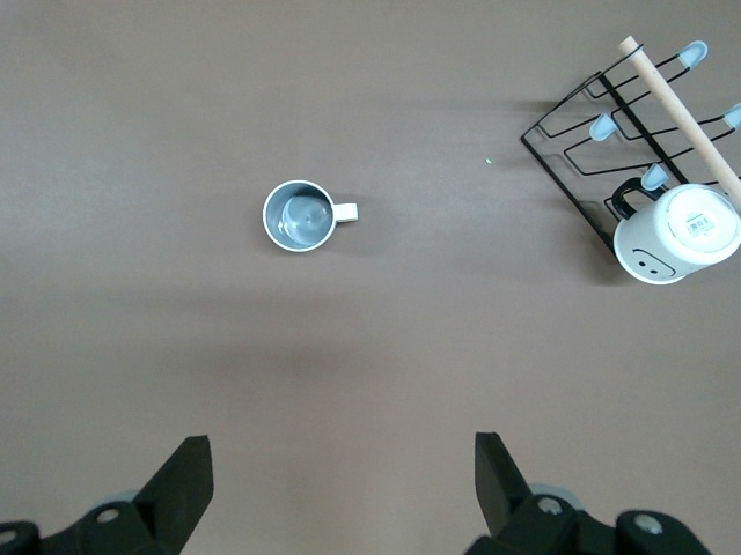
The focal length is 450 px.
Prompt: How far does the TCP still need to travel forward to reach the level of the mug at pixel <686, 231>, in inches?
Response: 11.2 in.

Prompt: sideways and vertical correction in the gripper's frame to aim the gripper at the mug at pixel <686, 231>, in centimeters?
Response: Right 32.3 cm / up 7.4 cm.

